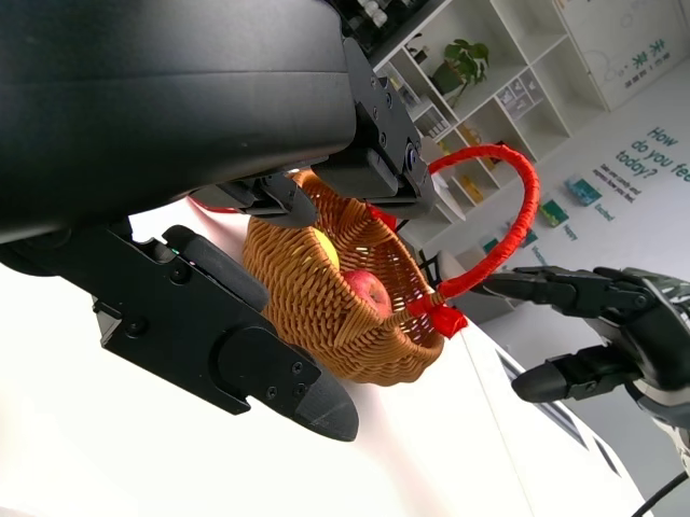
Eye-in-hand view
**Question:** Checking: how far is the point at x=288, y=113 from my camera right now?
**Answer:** That's 8 cm.

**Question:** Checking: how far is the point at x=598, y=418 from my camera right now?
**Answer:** That's 245 cm.

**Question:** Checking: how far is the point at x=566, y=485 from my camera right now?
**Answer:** That's 66 cm.

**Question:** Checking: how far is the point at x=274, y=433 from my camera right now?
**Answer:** That's 27 cm.

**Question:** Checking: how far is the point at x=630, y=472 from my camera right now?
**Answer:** That's 223 cm.

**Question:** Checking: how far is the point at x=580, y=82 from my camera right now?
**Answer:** That's 352 cm.

